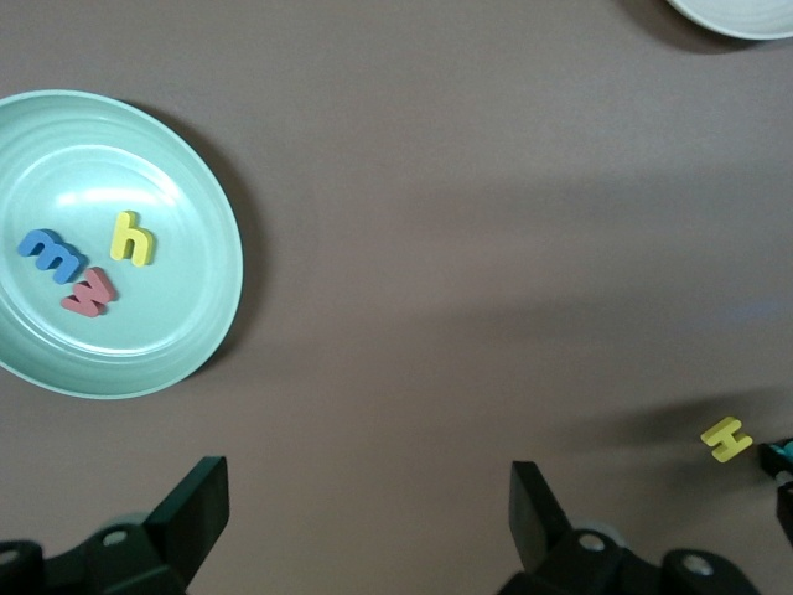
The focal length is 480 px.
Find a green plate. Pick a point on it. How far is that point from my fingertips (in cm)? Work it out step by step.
Where the fingertips would meet: pixel (370, 484), depth ~ 16.4 cm
Green plate: pixel (87, 158), depth ~ 30.9 cm
Forward = object depth - fingertip depth = 30.9 - 16.4 = 14.5 cm
Right of the fingertips ~ -19.3 cm
Down from the fingertips ~ -15.6 cm
Total distance = sqrt(forward**2 + right**2 + down**2) = sqrt(14.5**2 + (-19.3)**2 + (-15.6)**2) = 28.7 cm
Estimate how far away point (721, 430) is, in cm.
39.1
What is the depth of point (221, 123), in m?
0.314
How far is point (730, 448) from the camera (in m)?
0.394
